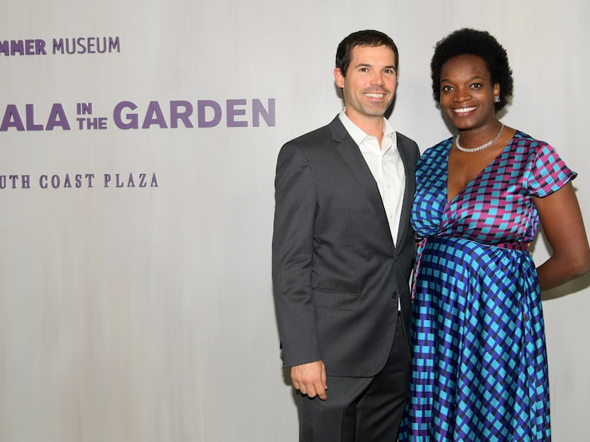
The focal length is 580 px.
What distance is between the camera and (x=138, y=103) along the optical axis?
8.50 feet

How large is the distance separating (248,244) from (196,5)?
1.07 metres

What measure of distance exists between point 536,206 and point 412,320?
53 centimetres

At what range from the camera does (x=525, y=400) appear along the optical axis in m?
1.77

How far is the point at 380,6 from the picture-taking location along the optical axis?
2.47 meters

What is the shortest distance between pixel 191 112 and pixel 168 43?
31 cm

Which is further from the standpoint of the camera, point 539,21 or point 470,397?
point 539,21

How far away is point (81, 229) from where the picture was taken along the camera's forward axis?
2.67 meters

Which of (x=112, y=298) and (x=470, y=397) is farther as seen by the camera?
(x=112, y=298)

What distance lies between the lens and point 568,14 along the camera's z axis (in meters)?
2.42

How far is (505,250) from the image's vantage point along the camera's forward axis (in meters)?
1.81

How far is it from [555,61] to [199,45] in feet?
4.99

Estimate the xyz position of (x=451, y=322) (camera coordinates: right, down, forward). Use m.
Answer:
(0.49, 0.32, 1.81)

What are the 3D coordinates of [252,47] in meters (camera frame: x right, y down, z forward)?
(-0.18, -0.75, 2.52)

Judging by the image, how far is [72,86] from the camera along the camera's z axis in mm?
2616

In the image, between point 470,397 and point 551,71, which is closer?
point 470,397

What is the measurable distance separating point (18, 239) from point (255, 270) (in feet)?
3.65

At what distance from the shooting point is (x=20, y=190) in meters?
2.69

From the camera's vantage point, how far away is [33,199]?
8.80ft

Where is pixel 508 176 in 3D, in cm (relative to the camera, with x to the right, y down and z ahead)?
(65, -14, 177)

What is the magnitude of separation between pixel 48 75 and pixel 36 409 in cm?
156
